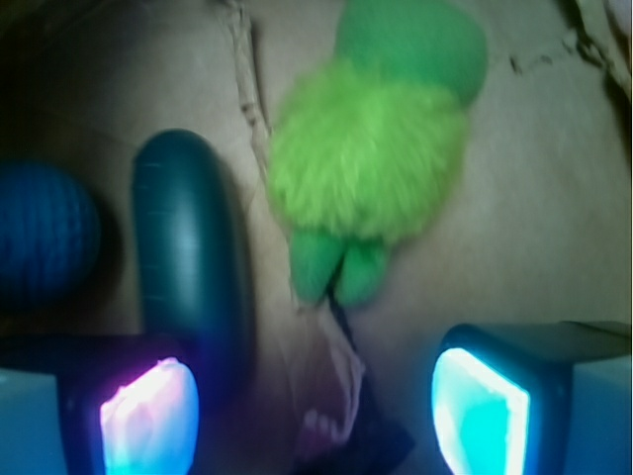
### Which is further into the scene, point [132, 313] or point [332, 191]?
point [132, 313]

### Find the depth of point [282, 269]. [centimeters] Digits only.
9.8

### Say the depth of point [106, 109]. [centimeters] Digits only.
10.3

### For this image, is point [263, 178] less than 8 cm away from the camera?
No

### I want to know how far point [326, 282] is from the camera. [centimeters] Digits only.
9.1

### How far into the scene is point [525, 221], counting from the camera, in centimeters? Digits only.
9.5

